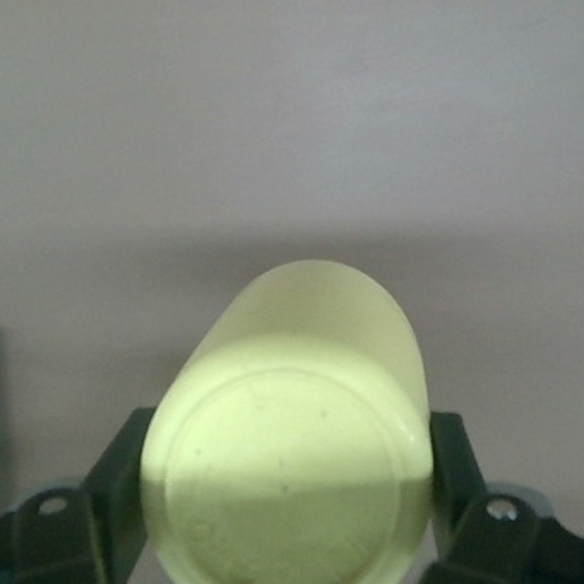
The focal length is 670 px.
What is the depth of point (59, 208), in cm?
39.0
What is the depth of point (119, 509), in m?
0.122
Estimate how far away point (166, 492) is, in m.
0.124
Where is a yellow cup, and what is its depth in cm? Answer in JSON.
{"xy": [285, 468], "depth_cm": 12.3}
